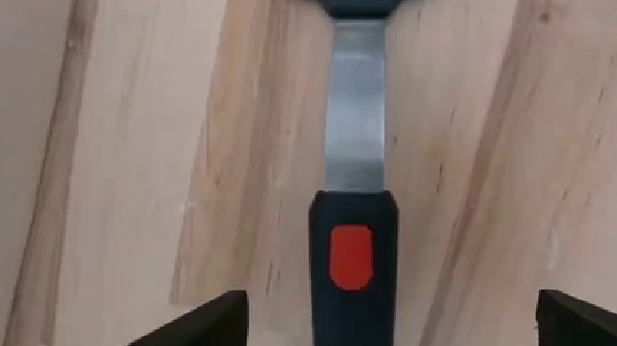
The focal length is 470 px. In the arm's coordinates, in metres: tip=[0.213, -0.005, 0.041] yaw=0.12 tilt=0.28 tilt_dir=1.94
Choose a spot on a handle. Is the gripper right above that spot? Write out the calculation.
Handle: pixel (354, 217)
Where the gripper would land: (395, 291)
Error right in the picture ≈ -0.012 m
Error up in the picture ≈ 0.022 m
Picture right, in the arm's axes = (cos(yaw), sin(yaw)) = (cos(0.12), sin(0.12)) = (0.993, 0.120)
Picture up, in the arm's axes = (-sin(yaw), cos(yaw)) = (-0.120, 0.993)
Move = error right × picture right + error up × picture up = -0.012 × (0.993, 0.120) + 0.022 × (-0.120, 0.993) = (-0.015, 0.020) m
New position = tip + move = (0.213, -0.005) + (-0.015, 0.020) = (0.198, 0.015) m
Distance to move = √((-0.015)² + 0.020²) = 0.025 m
Lined up (within 0.02 m)? 0.025 ≥ 0.02, so no
